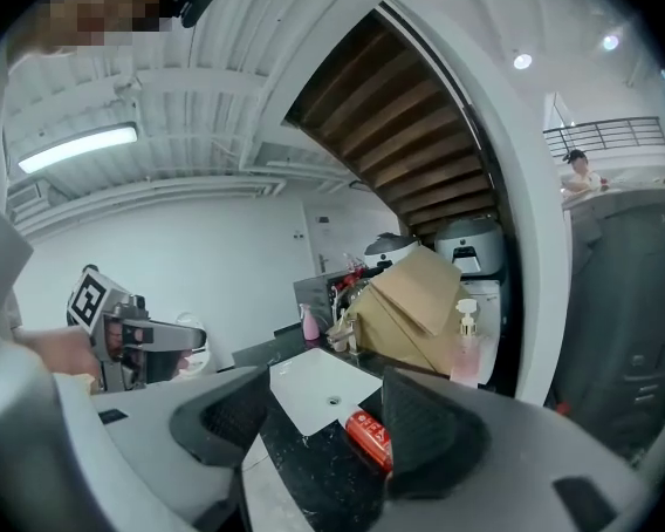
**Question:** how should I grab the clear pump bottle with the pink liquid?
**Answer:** By the body, not the pump; keep upright

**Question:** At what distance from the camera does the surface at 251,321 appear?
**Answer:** The surface at 251,321 appears at a camera distance of 2.3 meters.

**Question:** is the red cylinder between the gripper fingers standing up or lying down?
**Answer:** It's tipped over, lying on its side.

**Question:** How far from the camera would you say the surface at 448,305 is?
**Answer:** The surface at 448,305 lies at roughly 0.6 meters from the camera.

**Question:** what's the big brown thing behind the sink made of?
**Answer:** Looks like cardboard

